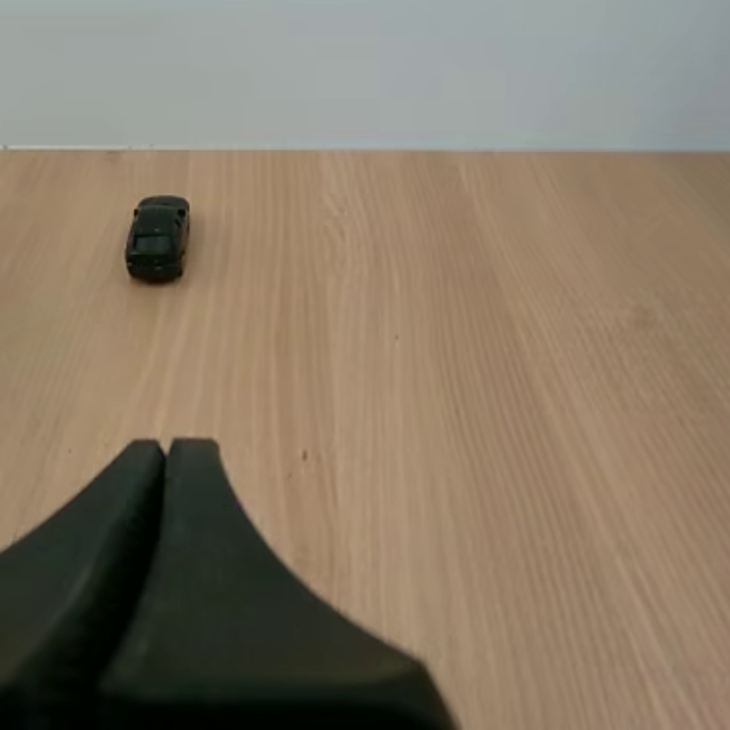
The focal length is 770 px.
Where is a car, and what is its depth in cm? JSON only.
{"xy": [158, 237], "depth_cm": 36.9}
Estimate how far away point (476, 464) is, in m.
0.28
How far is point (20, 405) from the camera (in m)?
0.30
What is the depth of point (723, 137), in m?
0.47
